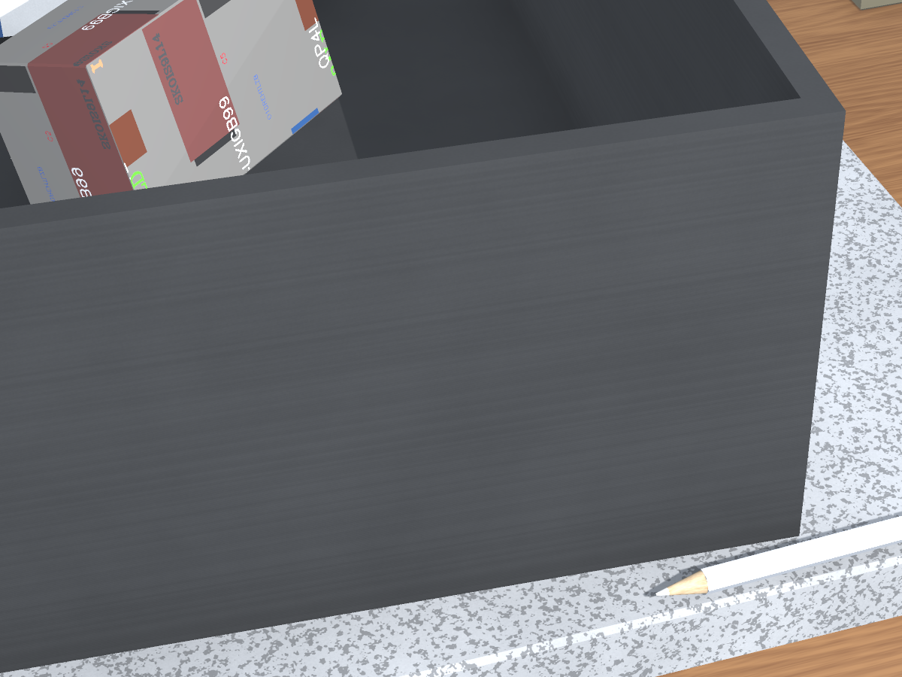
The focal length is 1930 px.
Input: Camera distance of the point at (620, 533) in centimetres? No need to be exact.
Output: 65 centimeters
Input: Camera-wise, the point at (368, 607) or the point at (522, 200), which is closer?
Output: The point at (522, 200)
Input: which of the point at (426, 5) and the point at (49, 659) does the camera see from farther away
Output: The point at (426, 5)
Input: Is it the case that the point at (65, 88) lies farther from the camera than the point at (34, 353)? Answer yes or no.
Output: Yes
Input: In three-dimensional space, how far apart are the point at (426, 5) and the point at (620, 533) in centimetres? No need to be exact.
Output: 40 centimeters
